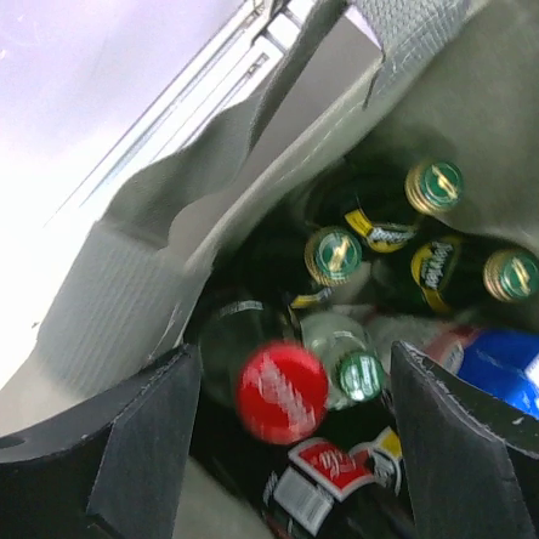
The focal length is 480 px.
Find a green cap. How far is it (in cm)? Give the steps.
Position in the image: (361, 370)
Opposite edges: (361, 352), (361, 401)
Size in the image = 401 − 352 = 49 px
Actual size ≈ 2.6 cm
Depth = focal length × actual size / size in the image = 480 × 2.6 / 49 = 25.5 cm
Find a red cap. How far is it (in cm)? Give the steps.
Position in the image: (282, 385)
Opposite edges: (277, 443), (286, 343)
Size in the image = √((286 − 277)² + (443 − 343)²) = 100 px
Actual size ≈ 2.9 cm
Depth = focal length × actual size / size in the image = 480 × 2.9 / 100 = 13.9 cm
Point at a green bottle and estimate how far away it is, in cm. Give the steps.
Position in the image: (449, 273)
Opposite edges: (450, 235), (462, 307)
Size in the image = √((462 − 450)² + (307 − 235)²) = 73 px
Actual size ≈ 5.0 cm
Depth = focal length × actual size / size in the image = 480 × 5.0 / 73 = 32.9 cm
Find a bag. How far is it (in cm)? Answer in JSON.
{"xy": [531, 102], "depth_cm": 20.6}
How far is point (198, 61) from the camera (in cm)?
44.2
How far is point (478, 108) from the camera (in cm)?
23.1
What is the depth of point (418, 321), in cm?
33.2
